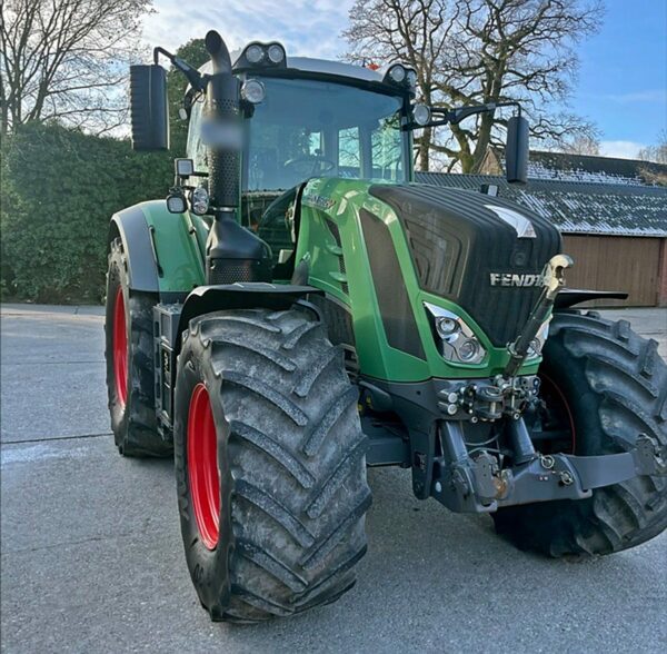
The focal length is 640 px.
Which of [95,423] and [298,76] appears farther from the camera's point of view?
[95,423]

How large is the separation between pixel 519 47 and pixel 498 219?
923 inches

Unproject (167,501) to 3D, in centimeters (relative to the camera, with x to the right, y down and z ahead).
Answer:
(-95, 99, 362)

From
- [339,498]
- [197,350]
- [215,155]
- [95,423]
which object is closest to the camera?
[339,498]

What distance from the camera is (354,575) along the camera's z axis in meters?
2.22

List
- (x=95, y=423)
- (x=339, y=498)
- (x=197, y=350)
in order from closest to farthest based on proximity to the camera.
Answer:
(x=339, y=498) → (x=197, y=350) → (x=95, y=423)

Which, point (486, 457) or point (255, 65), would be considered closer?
point (486, 457)

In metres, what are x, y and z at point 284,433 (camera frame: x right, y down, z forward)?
(-0.16, 0.35, 2.12)

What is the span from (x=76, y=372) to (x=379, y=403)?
5.39m

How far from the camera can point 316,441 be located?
6.91ft

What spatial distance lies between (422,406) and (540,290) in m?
0.65

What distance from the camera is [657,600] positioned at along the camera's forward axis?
271cm

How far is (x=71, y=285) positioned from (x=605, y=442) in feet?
42.1

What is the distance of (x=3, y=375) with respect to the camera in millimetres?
6586

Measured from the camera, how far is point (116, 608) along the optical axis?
2494 millimetres

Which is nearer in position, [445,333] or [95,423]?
[445,333]

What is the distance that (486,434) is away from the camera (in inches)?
102

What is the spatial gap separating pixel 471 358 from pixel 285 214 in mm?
1419

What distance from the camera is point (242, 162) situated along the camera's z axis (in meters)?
3.37

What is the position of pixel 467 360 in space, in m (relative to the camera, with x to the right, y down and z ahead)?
(0.51, 0.13, 2.43)

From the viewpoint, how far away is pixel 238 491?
206 centimetres

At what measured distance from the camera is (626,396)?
275 cm

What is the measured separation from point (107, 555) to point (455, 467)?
1.69 meters
